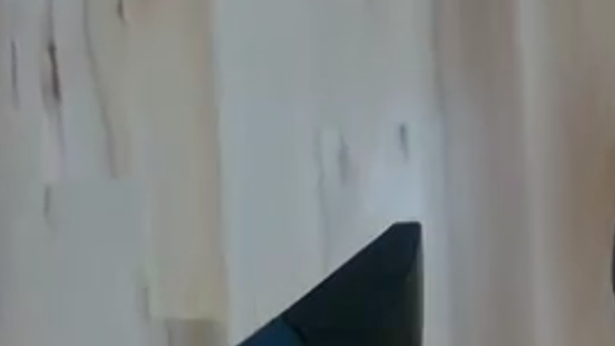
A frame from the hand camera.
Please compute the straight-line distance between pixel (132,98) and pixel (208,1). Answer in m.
approximately 0.055m
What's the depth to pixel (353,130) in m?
approximately 0.310m
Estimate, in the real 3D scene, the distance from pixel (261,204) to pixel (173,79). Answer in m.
approximately 0.067m
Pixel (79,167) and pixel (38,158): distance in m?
approximately 0.022m
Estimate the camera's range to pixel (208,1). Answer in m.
approximately 0.331m
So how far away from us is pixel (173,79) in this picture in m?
approximately 0.339m
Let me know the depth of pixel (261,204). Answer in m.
approximately 0.327m
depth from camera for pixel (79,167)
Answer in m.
approximately 0.358m
